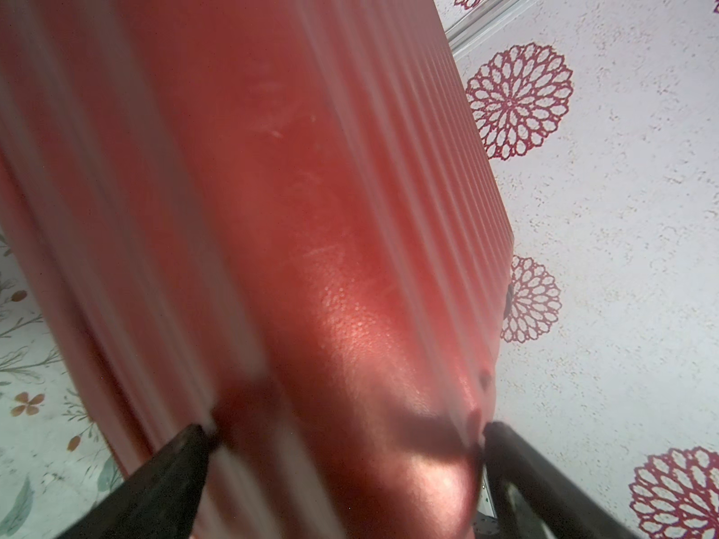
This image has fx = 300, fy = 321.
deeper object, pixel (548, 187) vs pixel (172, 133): pixel (548, 187)
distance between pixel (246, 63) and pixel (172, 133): 2.2 cm
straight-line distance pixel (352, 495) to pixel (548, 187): 67.0 cm
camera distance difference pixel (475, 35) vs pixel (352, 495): 55.6 cm
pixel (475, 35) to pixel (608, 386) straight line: 70.0 cm
